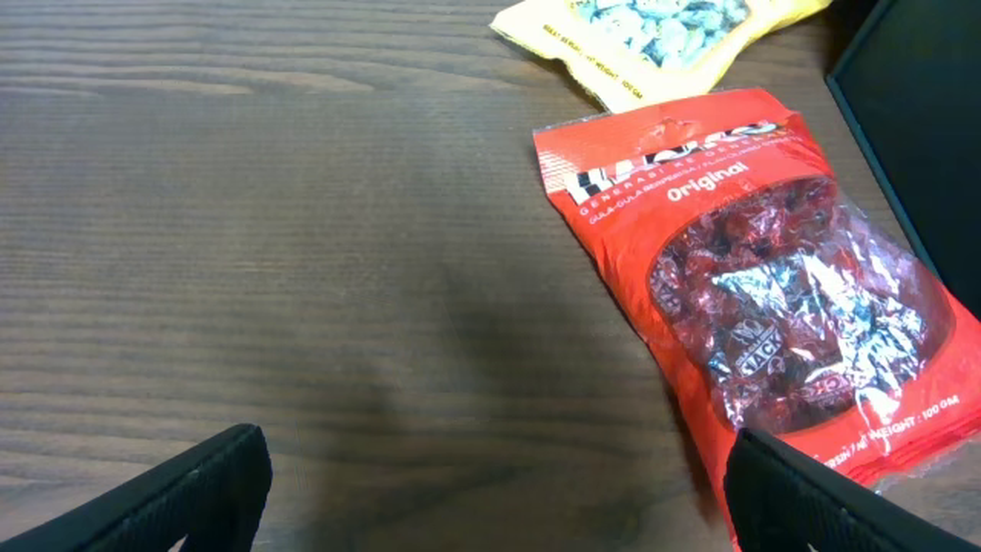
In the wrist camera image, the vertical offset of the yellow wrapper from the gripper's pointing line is 6.5 cm up.
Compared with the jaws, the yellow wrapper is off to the right.
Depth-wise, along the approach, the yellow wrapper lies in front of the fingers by 19.2 cm.
